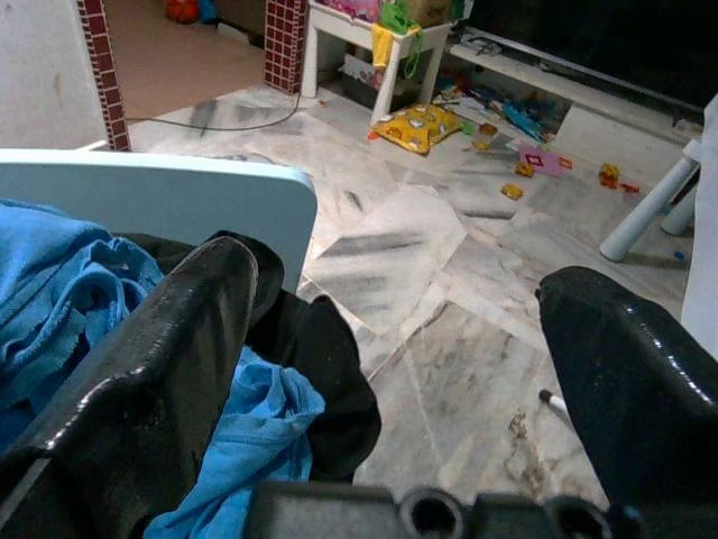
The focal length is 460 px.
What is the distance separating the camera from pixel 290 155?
150.6cm

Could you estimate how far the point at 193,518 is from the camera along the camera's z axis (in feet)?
0.69

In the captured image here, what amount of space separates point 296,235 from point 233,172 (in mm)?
92

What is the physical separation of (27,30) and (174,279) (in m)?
1.29

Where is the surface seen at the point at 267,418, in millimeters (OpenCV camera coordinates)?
(-49, 79, 236)

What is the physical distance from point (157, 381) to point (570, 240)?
5.165ft

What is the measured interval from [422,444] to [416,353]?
0.694ft

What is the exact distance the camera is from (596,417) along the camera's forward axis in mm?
80

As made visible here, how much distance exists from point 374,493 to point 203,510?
0.20 meters

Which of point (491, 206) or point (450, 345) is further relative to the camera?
point (491, 206)

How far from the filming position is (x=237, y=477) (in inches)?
8.61

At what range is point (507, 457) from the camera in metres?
0.91

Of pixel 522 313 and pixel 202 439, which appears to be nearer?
pixel 202 439

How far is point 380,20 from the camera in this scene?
5.065 feet

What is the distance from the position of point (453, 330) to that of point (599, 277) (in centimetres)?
105.1

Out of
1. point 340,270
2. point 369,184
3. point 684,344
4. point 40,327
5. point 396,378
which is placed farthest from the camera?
point 369,184

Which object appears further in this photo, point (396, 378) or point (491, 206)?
point (491, 206)

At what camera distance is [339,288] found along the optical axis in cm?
114.4

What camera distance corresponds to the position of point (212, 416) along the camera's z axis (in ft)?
0.25

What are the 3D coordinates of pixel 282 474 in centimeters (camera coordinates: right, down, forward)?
(-4.1, 10.9, 23.8)

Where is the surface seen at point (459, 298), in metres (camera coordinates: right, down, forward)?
(0.260, 0.081, 1.193)

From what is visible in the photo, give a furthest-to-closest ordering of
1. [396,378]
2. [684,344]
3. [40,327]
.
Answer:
[396,378]
[40,327]
[684,344]

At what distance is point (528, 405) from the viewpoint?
999 mm
